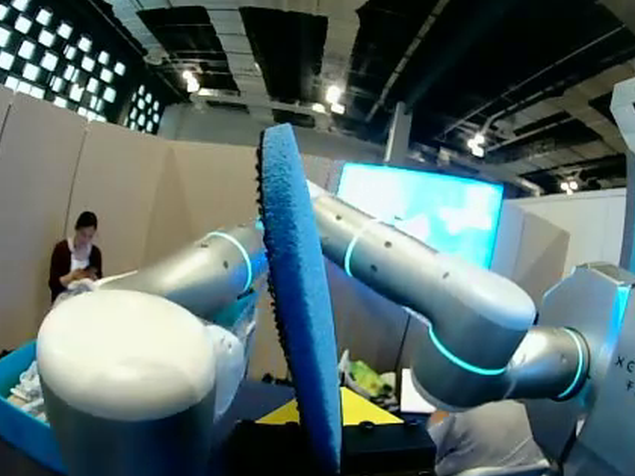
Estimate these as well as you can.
pixel (319, 11) vs pixel (440, 472), which is further away pixel (319, 11)
What's the depth of pixel (442, 238) in this frame in m? Digits only. 1.79
Guess how far pixel (408, 129) is from the lens. Use m. Digits only. 6.75
For this image, determine the depth of pixel (92, 423). Use m. Digits only. 0.09
Pixel (277, 369) vs pixel (410, 191): how much deeper into the scene is the first in m? Digits only. 0.52
